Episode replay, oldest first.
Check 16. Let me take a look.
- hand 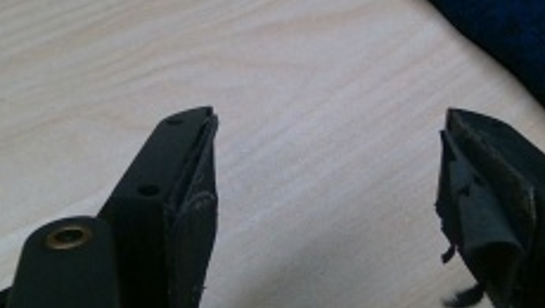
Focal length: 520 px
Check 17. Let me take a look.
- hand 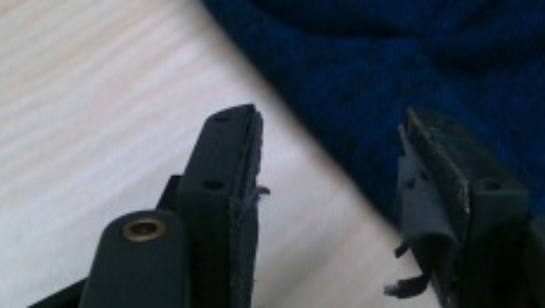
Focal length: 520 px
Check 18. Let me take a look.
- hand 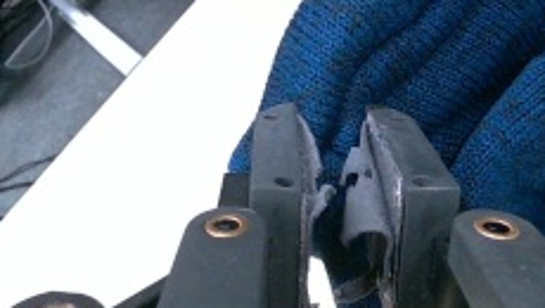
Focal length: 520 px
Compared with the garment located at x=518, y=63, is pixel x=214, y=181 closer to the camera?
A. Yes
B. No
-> B
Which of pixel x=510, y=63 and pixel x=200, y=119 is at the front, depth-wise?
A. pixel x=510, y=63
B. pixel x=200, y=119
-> A
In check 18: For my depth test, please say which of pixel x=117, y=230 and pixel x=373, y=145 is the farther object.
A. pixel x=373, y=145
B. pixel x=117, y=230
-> B
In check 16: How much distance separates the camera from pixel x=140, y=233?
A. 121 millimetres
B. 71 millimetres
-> B
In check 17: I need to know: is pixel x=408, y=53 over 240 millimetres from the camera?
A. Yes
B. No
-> B
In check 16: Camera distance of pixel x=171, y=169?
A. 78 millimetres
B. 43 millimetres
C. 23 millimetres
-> A
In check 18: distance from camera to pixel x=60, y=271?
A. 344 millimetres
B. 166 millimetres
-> A
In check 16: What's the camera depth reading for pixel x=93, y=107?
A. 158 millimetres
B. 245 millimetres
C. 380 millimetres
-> A
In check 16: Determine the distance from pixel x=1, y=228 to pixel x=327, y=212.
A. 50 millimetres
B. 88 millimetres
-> B
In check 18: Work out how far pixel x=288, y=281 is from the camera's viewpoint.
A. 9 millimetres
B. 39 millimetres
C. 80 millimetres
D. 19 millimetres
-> C
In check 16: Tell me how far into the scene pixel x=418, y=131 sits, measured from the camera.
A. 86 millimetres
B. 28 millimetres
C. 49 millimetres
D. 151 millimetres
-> D
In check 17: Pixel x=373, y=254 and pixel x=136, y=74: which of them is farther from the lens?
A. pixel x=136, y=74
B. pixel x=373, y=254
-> A
